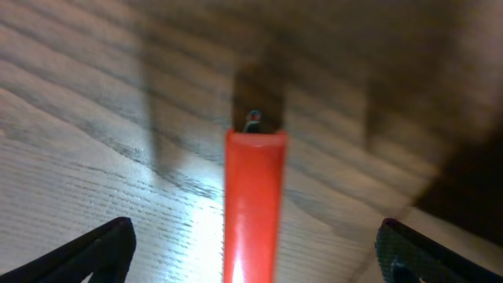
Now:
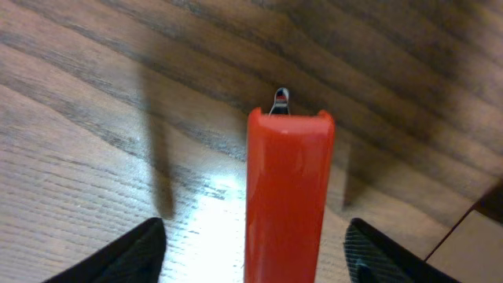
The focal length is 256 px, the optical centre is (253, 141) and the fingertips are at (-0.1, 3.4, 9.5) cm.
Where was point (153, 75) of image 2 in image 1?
[155, 101]
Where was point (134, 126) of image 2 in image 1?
[139, 139]
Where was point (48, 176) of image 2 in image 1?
[69, 179]
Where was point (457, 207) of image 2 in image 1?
[398, 203]
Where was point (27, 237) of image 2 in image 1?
[49, 230]
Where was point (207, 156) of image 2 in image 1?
[197, 162]
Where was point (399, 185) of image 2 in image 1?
[350, 185]
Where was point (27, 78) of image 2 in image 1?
[57, 103]
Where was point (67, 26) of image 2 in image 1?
[90, 65]
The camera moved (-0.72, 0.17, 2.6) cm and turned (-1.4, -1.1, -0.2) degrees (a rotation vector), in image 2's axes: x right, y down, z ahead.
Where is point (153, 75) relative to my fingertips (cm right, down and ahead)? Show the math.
Match in image 1: (155, 101)
Lens distortion: small
Corrected for the turn = (155, 101) rotated by (1.4, 1.1, 0.2) degrees = (160, 95)
Shift in y = 95 - 75 = 20 px
Pixels from centre = 95 - 141 = -46 px
Depth = (focal length · move down - pixels from centre · move ahead) / shift = (256 · 0.17 - (-46) · 2.6) / 20 = (43.52 - (-119.6)) / 20 = 163.12 / 20 = 8.2 cm
Right of the camera = (x - centre x) · depth / focal length = (153 - 253) · 8.2 / 256 = -3.2 cm
Down from the camera = (y - centre y) · depth / focal length = (75 - 141) · 8.2 / 256 = -2.1 cm
From the fingertips = (right, down, depth) - fingertips = (-3.2, -2.1, 8.2) - (-0.1, 3.4, 9.5) = (-3.1, -5.5, -1.3) cm
Between the fingers? no
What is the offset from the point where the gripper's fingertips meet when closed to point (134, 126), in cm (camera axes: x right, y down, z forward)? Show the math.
Match in image 1: (139, 139)
Lens distortion: small
Corrected for the turn = (139, 139) rotated by (1.4, 1.1, 0.2) degrees = (145, 132)
Shift in x = 145 - 134 = 11 px
Pixels from centre = 145 - 253 = -108 px
Depth = (focal length · move right - pixels from centre · move ahead) / shift = (256 · (-0.72) - (-108) · 2.6) / 11 = (-184.32 - (-280.8)) / 11 = 96.48 / 11 = 8.8 cm
Right of the camera = (x - centre x) · depth / focal length = (134 - 253) · 8.8 / 256 = -4.1 cm
Down from the camera = (y - centre y) · depth / focal length = (126 - 141) · 8.8 / 256 = -0.5 cm
From the fingertips = (right, down, depth) - fingertips = (-4.1, -0.5, 8.8) - (-0.1, 3.4, 9.5) = (-4.0, -3.9, -0.7) cm
Between the fingers? no
